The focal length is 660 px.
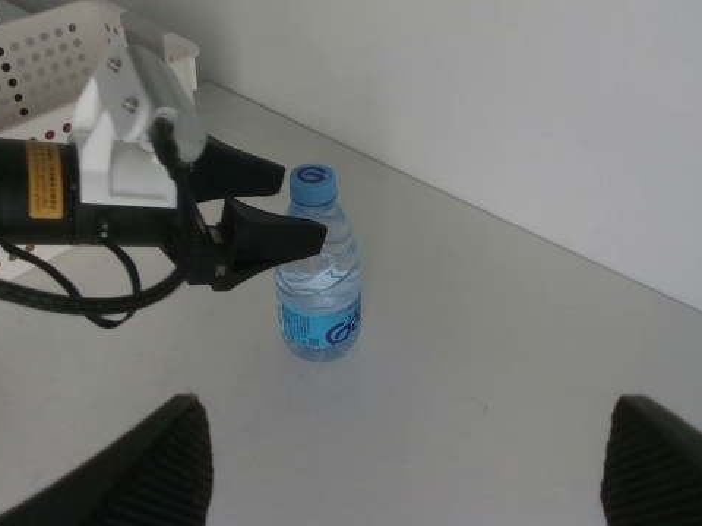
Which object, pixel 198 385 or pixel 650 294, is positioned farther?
pixel 650 294

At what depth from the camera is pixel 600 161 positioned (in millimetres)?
563

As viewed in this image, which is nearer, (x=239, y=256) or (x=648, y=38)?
(x=239, y=256)

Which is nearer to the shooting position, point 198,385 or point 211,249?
point 211,249

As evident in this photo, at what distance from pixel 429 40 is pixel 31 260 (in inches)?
15.19

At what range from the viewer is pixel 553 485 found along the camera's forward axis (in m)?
0.458

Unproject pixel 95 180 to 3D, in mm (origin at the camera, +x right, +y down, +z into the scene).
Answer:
(-125, -40, 330)

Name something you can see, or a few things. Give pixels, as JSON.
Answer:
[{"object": "bottle", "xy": [316, 262]}]

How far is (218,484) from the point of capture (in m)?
0.463

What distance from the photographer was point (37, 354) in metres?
0.549

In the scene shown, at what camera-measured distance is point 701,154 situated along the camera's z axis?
50.2cm

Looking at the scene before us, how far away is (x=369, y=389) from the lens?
1.710 feet

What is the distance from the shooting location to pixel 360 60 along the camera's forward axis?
0.684m

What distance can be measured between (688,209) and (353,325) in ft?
0.950

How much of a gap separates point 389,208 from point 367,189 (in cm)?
4.0

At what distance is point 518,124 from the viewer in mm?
598

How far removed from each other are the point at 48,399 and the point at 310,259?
0.768 ft

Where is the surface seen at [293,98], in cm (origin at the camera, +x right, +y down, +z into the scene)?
(-6.8, -19.5, 79.0)
